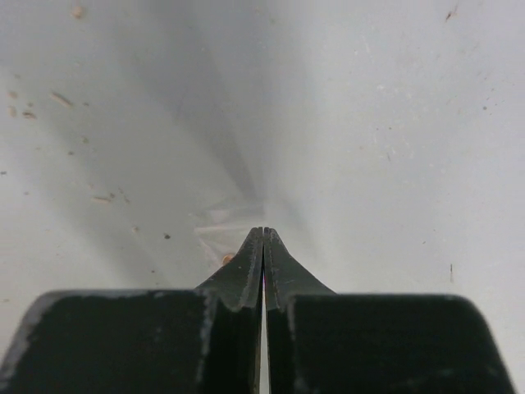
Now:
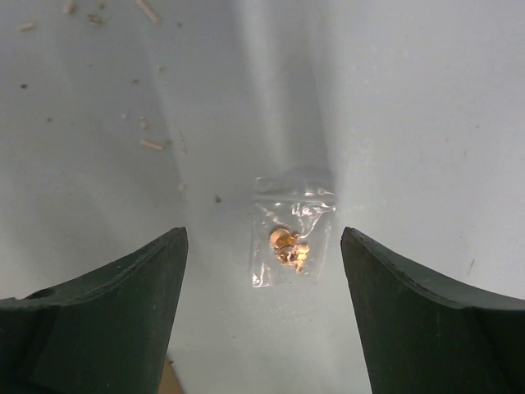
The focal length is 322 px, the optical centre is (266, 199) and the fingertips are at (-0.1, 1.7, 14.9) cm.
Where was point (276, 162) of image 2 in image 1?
[204, 196]
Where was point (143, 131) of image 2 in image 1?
[90, 191]
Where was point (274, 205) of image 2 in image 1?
[214, 235]
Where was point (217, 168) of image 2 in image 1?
[157, 210]
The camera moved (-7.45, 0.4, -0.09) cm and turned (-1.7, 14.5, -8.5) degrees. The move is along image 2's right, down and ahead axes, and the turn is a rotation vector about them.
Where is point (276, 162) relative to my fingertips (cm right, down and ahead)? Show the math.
In image 1: (204, 196)
Lens distortion: small
Without the rotation = (204, 196) rotated by (1.7, -14.5, 8.5) degrees = (115, 169)
Shift in x = 115 − 276 = -161 px
Pixels from centre = 115 − 266 = -151 px
Depth = (focal length × move right − pixels from centre × move ahead) ÷ shift = (322 × (-7.45) − (-151) × (-0.09)) ÷ (-161) = (-2398.9 − 13.59) ÷ (-161) = -2412.49 ÷ (-161) = 15.0 cm
Right of the camera = (x − centre x) × depth ÷ focal length = (276 − 266) × 15.0 ÷ 322 = 0.5 cm
Down from the camera = (y − centre y) × depth ÷ focal length = (162 − 199) × 15.0 ÷ 322 = -1.7 cm
Offset = (right, down, depth) − fingertips = (0.5, -1.7, 15.0) − (-0.1, 1.7, 14.9) = (0.6, -3.4, 0.1) cm
If I closed now, would that point be between the fingertips? no
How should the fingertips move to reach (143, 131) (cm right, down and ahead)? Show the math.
In image 1: (90, 191)
Lens distortion: small
Without the rotation = (90, 191) rotated by (1.7, -14.5, 8.5) degrees = (-31, 141)
Shift in x = -31 − 143 = -174 px
Pixels from centre = -31 − 266 = -297 px
Depth = (focal length × move right − pixels from centre × move ahead) ÷ shift = (322 × (-7.45) − (-297) × (-0.09)) ÷ (-174) = (-2398.9 − 26.73) ÷ (-174) = -2425.63 ÷ (-174) = 13.9 cm
Right of the camera = (x − centre x) × depth ÷ focal length = (143 − 266) × 13.9 ÷ 322 = -5.3 cm
Down from the camera = (y − centre y) × depth ÷ focal length = (131 − 199) × 13.9 ÷ 322 = -2.9 cm
Offset = (right, down, depth) − fingertips = (-5.3, -2.9, 13.9) − (-0.1, 1.7, 14.9) = (-5.2, -4.6, -1.0) cm
If I closed now, would that point be between the fingertips? no
